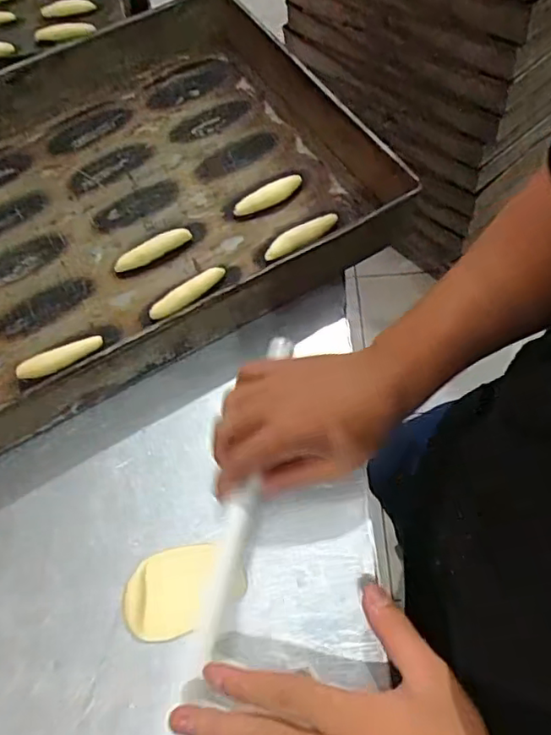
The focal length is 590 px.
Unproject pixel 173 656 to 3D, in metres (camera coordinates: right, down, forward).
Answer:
(-0.064, 0.182, 0.368)

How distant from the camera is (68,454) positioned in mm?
441

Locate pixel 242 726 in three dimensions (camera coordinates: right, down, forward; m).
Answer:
(-0.017, 0.185, 0.302)

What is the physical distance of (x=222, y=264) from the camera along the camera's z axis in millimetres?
510

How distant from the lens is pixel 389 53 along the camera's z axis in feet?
3.586

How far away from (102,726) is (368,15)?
3.873ft

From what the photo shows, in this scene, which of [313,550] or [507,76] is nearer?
[313,550]

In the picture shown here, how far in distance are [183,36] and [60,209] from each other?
0.232 m

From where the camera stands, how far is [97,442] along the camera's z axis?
445 mm

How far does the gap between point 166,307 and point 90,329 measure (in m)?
0.068

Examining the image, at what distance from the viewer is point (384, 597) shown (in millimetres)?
345

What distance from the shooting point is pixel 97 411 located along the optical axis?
17.95 inches

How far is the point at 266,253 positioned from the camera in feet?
1.645

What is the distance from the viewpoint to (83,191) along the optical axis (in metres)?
0.568

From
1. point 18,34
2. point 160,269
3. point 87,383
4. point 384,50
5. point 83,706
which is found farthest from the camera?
point 384,50

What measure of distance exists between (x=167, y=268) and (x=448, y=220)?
905 millimetres

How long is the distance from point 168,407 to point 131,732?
0.215 meters

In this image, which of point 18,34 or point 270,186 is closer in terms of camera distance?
point 270,186

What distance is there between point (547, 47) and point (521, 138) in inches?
8.04

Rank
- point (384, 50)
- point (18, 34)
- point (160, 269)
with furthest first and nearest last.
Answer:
point (384, 50) → point (18, 34) → point (160, 269)

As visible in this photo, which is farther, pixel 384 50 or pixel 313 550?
pixel 384 50

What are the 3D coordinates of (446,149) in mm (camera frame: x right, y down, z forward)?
(317, -402, 1084)

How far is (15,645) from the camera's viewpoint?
0.384 meters
